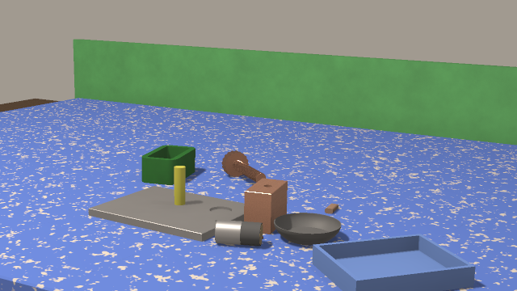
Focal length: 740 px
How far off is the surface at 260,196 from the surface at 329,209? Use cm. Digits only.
12.7
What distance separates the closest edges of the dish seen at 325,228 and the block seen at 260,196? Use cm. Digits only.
0.4
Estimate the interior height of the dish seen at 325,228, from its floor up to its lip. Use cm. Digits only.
1.4
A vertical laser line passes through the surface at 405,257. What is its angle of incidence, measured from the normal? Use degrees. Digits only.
0
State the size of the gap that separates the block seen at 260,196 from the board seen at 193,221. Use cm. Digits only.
0.6
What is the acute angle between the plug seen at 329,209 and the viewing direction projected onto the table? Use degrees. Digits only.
22
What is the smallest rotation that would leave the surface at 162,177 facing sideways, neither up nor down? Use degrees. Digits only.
0
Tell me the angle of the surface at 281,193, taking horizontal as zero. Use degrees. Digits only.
90
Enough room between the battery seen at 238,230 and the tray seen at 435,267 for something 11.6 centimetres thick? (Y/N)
N
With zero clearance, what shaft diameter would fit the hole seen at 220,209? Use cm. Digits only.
2.8
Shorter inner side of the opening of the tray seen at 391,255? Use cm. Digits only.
9.1
